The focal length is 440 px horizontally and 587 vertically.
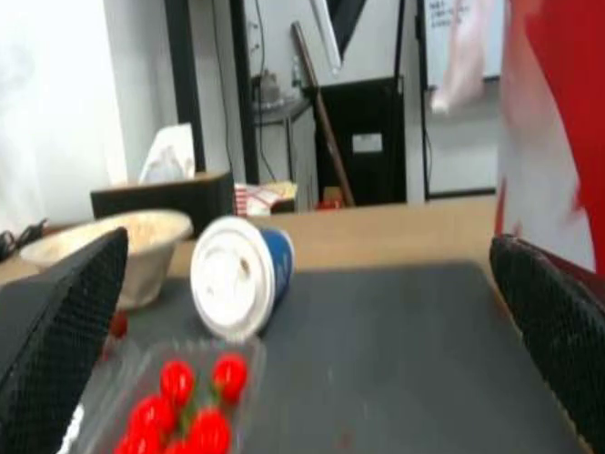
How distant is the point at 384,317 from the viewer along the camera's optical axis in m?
0.447

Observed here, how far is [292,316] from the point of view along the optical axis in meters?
0.467

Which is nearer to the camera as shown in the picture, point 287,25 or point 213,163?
point 213,163

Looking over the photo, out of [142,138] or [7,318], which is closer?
[7,318]

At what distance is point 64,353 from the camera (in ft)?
0.283

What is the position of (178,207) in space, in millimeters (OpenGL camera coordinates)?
(-207, 24, -725)

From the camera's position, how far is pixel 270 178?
5.880 ft

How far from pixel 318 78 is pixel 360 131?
0.343 meters

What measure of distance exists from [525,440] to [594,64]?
6.87 inches

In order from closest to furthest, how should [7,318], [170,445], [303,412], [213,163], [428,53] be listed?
[7,318], [170,445], [303,412], [213,163], [428,53]

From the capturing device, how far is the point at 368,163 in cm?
269.1

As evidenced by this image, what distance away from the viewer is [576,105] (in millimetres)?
248

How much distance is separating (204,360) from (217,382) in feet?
0.117

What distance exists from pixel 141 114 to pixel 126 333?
1.687 ft

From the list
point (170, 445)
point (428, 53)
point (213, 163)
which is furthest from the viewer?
point (428, 53)

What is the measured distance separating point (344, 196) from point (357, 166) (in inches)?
6.30

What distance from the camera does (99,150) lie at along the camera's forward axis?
31.55 inches

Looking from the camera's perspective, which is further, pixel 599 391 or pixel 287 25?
pixel 287 25

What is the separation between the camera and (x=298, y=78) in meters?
2.598

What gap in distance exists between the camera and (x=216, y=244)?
16.89 inches

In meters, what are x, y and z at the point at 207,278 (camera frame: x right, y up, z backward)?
(-0.094, -0.039, -0.431)

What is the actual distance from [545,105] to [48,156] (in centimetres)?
84.2

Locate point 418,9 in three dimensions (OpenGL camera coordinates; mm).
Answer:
(600, 845, -2314)
